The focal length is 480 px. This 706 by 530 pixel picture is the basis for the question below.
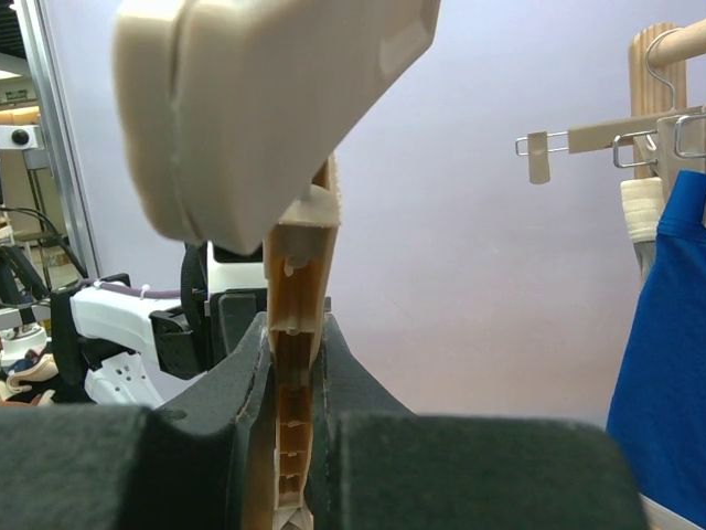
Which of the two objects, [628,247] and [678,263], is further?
[628,247]

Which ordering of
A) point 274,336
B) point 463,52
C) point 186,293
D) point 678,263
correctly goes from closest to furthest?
point 274,336 → point 678,263 → point 186,293 → point 463,52

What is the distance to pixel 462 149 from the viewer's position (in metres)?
0.73

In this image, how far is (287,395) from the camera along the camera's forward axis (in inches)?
3.73

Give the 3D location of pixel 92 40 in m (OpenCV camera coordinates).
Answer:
(-0.407, -0.351, 0.705)

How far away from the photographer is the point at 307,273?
9.0 centimetres

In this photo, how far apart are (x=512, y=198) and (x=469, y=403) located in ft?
1.16

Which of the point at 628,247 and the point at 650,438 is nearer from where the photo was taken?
the point at 650,438

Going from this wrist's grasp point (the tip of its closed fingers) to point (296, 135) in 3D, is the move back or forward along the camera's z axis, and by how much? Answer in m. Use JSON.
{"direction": "back", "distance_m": 0.080}

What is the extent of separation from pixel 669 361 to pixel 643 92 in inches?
14.84

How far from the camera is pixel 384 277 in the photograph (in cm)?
78.4

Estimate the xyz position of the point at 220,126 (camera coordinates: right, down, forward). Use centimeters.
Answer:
(-1.6, -1.6, 5.4)

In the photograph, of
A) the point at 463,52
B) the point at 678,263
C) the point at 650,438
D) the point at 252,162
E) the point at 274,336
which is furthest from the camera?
the point at 463,52

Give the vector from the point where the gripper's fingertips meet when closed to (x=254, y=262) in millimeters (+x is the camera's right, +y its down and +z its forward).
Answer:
(-56, -21, 196)

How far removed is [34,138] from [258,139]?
0.84 m

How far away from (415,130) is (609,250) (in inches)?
14.04

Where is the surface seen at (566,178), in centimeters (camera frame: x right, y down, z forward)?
(32.3, -13.2, 74.2)

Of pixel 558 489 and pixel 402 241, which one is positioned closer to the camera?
pixel 558 489

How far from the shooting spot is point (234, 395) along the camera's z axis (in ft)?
0.27

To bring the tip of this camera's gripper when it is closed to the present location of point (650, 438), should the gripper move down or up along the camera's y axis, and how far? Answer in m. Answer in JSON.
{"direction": "down", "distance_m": 0.072}

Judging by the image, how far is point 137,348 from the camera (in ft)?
1.54

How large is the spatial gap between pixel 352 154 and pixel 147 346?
17.06 inches

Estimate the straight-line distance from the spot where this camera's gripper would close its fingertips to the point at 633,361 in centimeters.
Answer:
19.4

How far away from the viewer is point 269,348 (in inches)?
4.13

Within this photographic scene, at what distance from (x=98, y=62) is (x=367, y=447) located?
2.810ft

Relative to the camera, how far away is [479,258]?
77.4cm

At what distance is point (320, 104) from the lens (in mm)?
72
